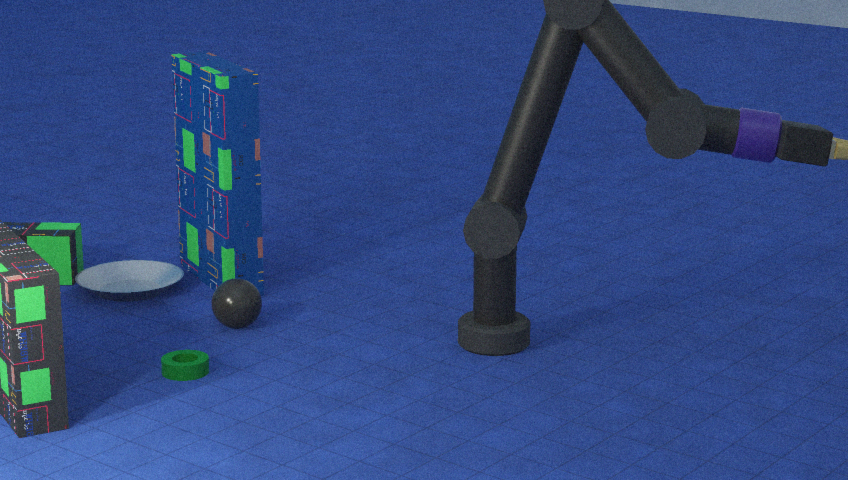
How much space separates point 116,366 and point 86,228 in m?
0.64

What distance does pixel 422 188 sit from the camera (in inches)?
112.60

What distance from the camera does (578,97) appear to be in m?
3.64

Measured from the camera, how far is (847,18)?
459.9 cm

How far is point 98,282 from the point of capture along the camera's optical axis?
91.05 inches

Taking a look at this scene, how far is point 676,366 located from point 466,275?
0.45 metres

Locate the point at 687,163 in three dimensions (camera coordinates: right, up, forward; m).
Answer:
(0.495, 0.144, 3.043)

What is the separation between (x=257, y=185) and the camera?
2234 millimetres

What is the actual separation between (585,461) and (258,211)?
0.70 m

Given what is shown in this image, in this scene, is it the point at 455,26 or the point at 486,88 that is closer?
the point at 486,88

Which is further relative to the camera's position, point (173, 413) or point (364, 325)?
point (364, 325)

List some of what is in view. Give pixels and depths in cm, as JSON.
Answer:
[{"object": "ball", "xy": [236, 303], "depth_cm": 211.2}]

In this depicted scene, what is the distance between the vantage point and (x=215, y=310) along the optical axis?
2.13 metres

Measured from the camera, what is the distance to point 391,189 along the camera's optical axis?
2853 mm

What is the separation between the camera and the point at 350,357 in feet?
6.71

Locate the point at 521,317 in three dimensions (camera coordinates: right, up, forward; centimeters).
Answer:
(12.6, -10.0, 208.9)

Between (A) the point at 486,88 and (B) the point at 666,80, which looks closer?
(B) the point at 666,80

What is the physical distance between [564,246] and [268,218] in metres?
0.50
